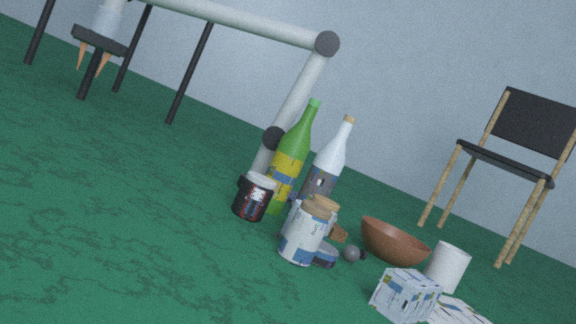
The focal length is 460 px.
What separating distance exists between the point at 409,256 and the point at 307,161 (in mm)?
1769

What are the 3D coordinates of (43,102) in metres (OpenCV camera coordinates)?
(-0.638, -0.155, 1.209)

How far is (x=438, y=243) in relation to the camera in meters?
1.20

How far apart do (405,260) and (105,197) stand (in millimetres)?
735

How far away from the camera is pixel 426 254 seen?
3.821ft

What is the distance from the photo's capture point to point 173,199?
907mm

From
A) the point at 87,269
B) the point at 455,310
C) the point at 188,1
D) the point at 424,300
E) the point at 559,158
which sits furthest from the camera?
the point at 559,158

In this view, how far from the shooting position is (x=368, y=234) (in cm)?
118.2

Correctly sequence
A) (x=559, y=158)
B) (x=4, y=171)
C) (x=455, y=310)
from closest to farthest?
1. (x=4, y=171)
2. (x=455, y=310)
3. (x=559, y=158)

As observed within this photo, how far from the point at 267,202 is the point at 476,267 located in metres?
1.14

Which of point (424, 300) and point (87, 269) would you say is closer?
point (87, 269)

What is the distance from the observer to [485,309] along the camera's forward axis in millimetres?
1186

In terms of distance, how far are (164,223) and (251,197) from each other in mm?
254

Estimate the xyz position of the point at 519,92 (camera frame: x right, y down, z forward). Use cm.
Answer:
(122.6, -36.9, 245.4)

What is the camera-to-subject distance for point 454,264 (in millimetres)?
1159

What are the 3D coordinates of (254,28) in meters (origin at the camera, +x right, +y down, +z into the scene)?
(-0.089, -0.351, 1.220)

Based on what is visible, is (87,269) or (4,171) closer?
(87,269)

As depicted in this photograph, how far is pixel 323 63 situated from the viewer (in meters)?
1.23

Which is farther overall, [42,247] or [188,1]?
[188,1]

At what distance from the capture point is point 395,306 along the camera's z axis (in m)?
0.79

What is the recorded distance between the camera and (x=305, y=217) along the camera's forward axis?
0.83 m

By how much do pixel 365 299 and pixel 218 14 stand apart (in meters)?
0.80

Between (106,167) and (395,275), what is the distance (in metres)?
0.58
